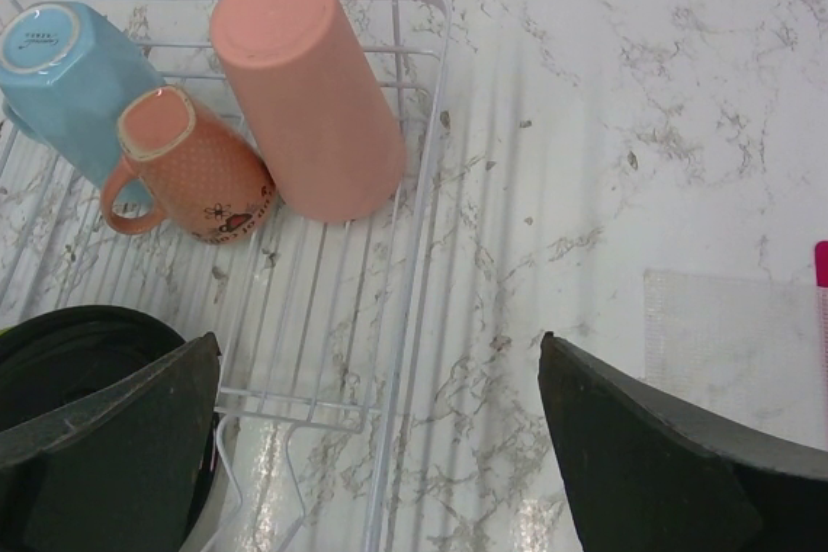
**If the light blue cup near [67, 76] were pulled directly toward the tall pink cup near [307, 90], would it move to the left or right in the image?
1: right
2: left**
1

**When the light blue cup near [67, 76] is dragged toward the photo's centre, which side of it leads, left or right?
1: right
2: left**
1

